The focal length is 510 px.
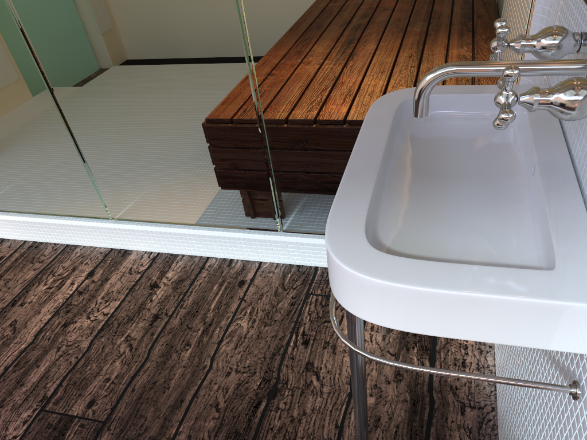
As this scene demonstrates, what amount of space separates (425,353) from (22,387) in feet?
3.97

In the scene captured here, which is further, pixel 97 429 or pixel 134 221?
pixel 134 221

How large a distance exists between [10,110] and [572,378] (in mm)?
1797

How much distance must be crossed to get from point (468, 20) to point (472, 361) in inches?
35.4

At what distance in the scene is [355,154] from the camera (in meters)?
0.85

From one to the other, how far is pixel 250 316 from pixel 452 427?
0.70 metres

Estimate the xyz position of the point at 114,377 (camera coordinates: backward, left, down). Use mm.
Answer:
(-1534, 541, 414)

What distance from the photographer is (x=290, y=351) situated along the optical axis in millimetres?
1538

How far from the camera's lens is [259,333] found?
5.28 feet

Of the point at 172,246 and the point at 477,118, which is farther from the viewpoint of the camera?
the point at 172,246

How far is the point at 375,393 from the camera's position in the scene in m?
1.39

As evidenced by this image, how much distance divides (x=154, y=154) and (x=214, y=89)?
36 cm

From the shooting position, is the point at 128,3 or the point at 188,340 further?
the point at 188,340

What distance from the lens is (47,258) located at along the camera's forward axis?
2048 millimetres

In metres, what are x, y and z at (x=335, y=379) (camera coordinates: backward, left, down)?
(-1.44, -0.12, 0.40)

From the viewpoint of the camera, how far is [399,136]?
100cm

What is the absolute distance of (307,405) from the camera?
1388 millimetres

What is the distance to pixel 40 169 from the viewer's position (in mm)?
1878

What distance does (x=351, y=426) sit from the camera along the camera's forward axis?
1328 millimetres

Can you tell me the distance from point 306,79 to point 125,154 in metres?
0.71

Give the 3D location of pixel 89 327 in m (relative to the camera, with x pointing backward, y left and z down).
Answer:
(-1.71, 0.69, 0.29)

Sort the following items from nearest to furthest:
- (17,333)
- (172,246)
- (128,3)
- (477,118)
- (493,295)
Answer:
(493,295)
(477,118)
(128,3)
(17,333)
(172,246)

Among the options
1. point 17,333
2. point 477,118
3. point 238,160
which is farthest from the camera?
point 17,333
